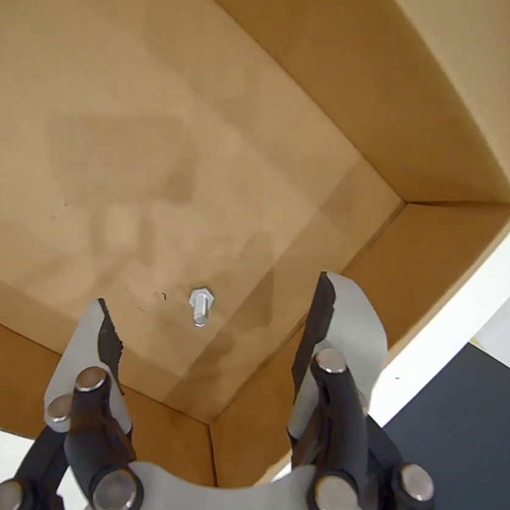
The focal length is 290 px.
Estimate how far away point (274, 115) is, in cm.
14.6
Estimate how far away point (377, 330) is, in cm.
9.1
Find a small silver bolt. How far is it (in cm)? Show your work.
Location: (200, 306)
Opposite edges: (201, 287), (201, 326)
Span in the image = 326 - 287 = 39 px
True span ≈ 2.3 cm
Distance = focal length × true span / span in the image = 290 × 2.3 / 39 = 17.1 cm
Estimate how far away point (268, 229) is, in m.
0.17
